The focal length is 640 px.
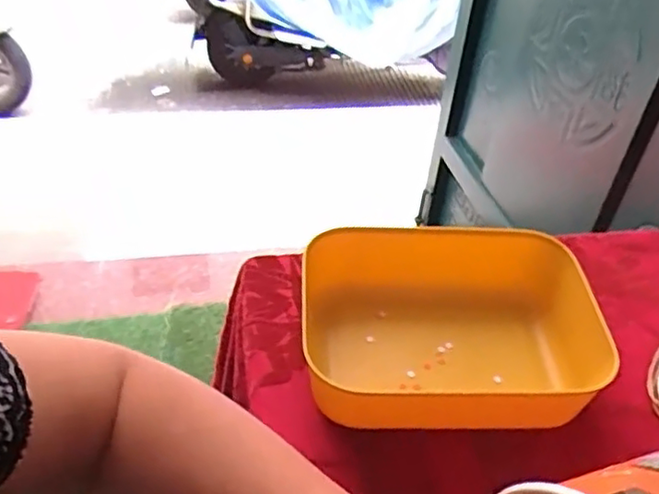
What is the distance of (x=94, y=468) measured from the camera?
1.123 ft

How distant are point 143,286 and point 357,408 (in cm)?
139.0

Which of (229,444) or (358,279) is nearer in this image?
(229,444)

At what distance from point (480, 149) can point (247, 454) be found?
1071 mm

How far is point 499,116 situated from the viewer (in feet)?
4.00

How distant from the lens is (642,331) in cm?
48.9

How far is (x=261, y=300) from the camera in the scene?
19.04 inches

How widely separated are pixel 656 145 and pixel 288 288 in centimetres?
56.8

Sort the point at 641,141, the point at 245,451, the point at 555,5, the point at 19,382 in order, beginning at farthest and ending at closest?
1. the point at 555,5
2. the point at 641,141
3. the point at 245,451
4. the point at 19,382

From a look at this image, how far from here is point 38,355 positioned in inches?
14.06

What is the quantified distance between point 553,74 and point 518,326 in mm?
646

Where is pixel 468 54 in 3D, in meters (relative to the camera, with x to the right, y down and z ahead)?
(0.270, -0.372, 1.247)

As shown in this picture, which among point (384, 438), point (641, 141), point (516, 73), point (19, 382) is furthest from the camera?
point (516, 73)

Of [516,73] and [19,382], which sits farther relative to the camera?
[516,73]

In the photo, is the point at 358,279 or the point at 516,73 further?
the point at 516,73

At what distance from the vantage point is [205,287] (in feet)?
5.62

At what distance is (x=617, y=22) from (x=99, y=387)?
2.563ft

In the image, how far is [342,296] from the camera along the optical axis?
47.4 cm

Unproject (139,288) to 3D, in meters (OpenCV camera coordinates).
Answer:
(-0.494, 0.107, 1.676)

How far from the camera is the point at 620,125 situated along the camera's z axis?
0.86 metres

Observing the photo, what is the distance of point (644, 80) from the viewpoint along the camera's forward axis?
2.602 ft

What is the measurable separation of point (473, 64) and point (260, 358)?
0.98 metres

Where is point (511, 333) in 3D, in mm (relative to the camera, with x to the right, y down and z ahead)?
(131, 62, 464)
